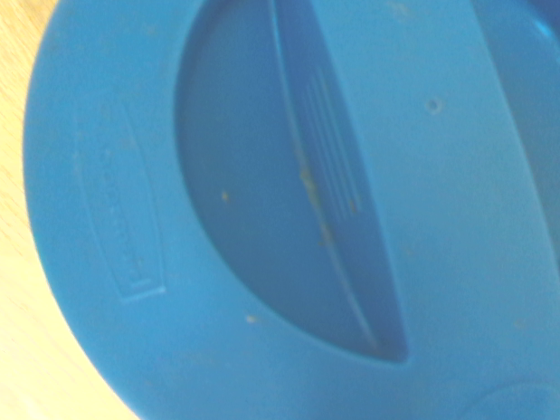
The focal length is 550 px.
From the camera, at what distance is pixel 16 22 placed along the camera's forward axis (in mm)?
262

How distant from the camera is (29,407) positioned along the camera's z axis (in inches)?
16.42

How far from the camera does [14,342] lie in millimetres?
376

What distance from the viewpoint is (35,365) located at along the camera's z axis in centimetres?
39.5

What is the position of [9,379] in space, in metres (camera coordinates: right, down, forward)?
(-0.192, 0.121, 0.396)

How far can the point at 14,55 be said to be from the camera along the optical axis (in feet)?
0.887

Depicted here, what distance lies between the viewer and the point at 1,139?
293mm

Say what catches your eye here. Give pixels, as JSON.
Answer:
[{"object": "blue lid", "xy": [288, 209]}]

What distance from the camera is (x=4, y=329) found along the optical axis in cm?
36.6

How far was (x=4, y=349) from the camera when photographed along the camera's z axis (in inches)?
14.84
